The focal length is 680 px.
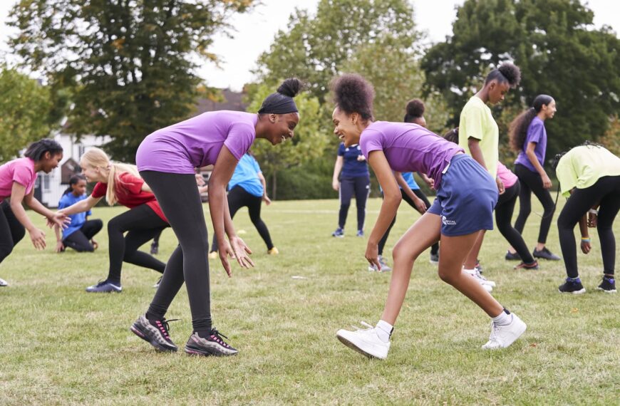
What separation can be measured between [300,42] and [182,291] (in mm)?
48285

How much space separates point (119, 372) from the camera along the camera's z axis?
13.4 ft

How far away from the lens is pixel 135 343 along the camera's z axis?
16.3 feet

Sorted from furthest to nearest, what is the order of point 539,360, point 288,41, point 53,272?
point 288,41
point 53,272
point 539,360

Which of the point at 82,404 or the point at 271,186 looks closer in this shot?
the point at 82,404

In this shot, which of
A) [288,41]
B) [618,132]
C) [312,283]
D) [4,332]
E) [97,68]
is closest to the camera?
[4,332]

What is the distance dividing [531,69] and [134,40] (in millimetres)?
27556

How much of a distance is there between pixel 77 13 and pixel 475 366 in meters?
33.0

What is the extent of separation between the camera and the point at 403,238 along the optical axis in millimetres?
4586

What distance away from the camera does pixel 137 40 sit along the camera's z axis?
32656mm

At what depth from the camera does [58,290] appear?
754 centimetres

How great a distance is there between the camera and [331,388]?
3.70 meters

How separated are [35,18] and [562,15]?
34601 mm

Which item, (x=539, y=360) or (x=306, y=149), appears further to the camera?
(x=306, y=149)

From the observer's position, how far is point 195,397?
11.8 ft

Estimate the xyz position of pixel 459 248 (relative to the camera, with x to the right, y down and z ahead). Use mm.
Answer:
(942, 290, 4312)

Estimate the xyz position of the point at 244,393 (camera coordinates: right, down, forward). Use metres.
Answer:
(-0.35, 1.01, 3.62)

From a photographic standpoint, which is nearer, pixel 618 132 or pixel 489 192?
pixel 489 192

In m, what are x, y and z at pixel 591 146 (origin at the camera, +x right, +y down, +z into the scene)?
(2.78, -0.56, 6.75)

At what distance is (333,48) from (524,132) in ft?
148

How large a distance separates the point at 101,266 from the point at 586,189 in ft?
21.6

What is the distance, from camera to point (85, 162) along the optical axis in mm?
6848

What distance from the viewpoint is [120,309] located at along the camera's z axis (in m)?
6.22
